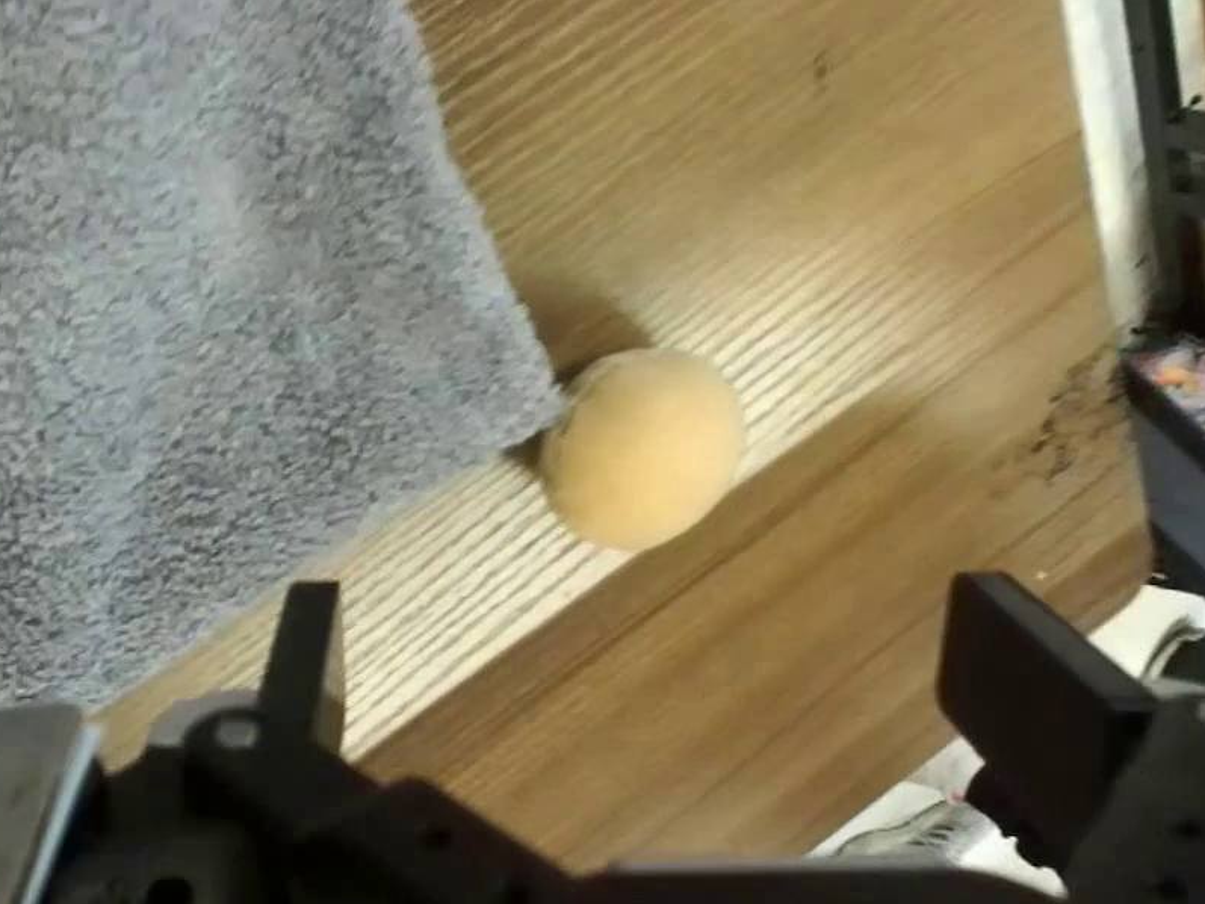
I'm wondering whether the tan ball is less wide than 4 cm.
No

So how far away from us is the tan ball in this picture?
Approximately 25.3 cm

